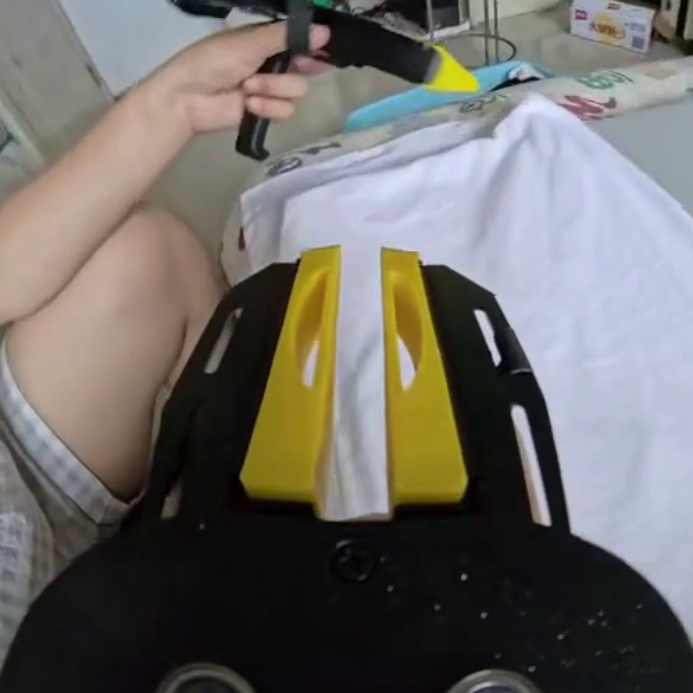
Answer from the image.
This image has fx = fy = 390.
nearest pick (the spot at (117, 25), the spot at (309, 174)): the spot at (309, 174)
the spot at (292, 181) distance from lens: 378 mm
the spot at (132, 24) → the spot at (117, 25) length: 107 mm
